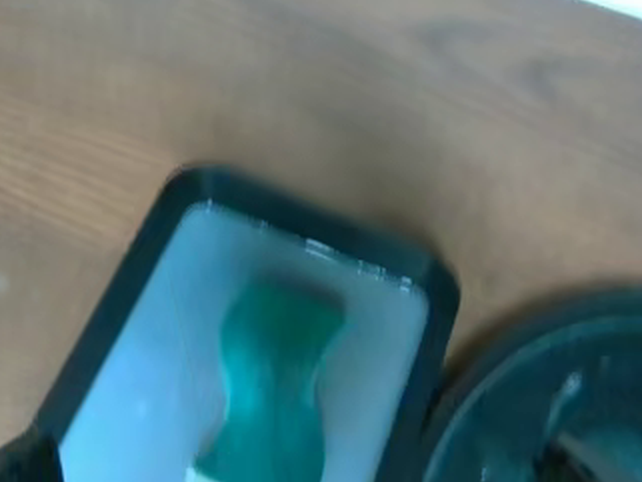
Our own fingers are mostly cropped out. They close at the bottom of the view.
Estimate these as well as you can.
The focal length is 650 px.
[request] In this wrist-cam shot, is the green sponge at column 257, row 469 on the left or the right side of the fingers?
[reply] Left
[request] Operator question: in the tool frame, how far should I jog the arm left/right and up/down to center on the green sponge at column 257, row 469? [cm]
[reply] 2 centimetres to the left / 19 centimetres down
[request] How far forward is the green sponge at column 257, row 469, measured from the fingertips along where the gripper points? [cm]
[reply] 18 centimetres
